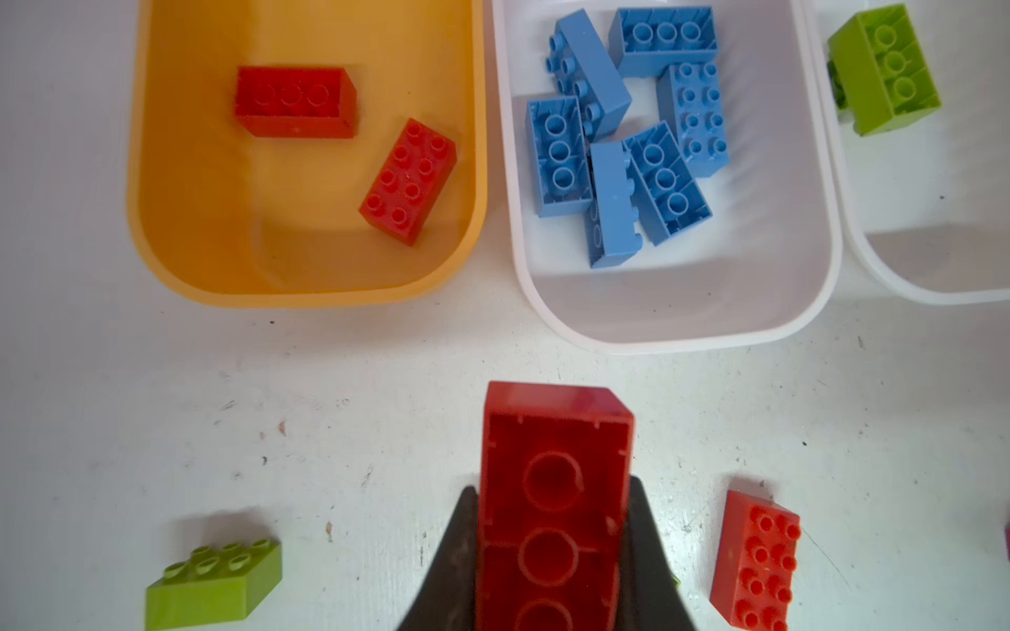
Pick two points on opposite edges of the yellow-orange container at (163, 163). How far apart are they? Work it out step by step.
Actual span ≈ 16.4 cm
Opposite edges: (129, 154), (486, 154)
Span in the image = 486 - 129 = 357 px
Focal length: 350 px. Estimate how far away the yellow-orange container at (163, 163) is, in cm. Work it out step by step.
Distance from the camera = focal length · actual span / span in the image = 350 · 16.4 / 357 = 16.1 cm
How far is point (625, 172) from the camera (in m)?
0.204
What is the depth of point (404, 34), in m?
0.242
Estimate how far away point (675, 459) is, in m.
0.224
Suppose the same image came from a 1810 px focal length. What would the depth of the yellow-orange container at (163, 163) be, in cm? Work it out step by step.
Distance from the camera = focal length · actual span / span in the image = 1810 · 16.4 / 357 = 83.1 cm
